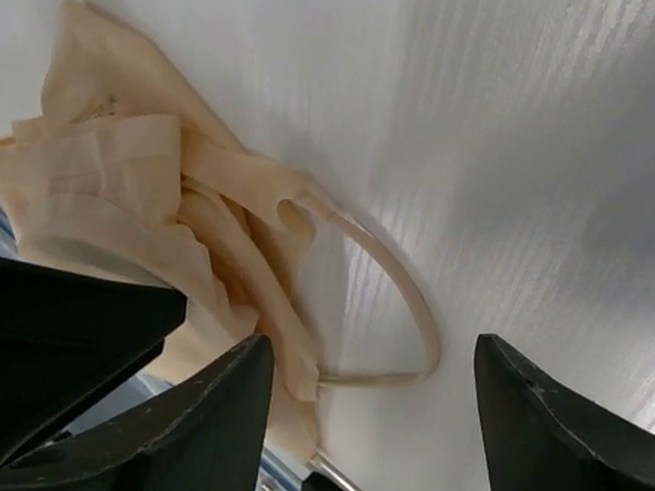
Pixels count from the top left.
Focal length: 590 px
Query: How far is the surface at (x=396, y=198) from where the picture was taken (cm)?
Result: 18.1
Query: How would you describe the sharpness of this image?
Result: Slightly soft and grainy
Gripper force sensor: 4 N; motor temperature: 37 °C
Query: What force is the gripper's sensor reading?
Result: The gripper's force sensor reads 4 N.
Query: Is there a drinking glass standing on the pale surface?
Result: No, there is no glass.
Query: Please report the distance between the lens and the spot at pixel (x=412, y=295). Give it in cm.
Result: 19.7
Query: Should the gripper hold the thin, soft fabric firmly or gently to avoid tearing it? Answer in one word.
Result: Gently
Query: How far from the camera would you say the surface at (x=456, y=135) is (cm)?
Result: 15.4
